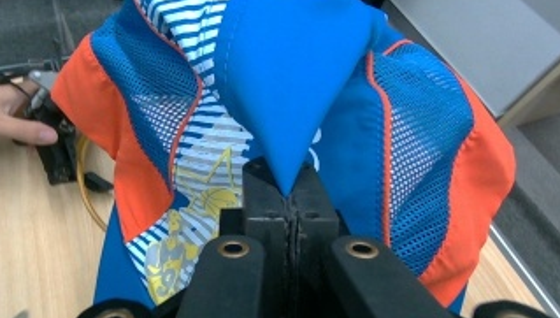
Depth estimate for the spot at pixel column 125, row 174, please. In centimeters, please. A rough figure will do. approx. 15 centimeters
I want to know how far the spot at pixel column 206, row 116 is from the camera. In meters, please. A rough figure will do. approx. 0.12 meters
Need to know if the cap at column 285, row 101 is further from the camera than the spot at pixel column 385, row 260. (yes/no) yes
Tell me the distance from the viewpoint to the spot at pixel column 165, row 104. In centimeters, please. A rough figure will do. approx. 13 centimeters
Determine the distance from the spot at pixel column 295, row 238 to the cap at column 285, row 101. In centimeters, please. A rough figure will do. approx. 4 centimeters
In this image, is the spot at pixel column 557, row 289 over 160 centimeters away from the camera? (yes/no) no
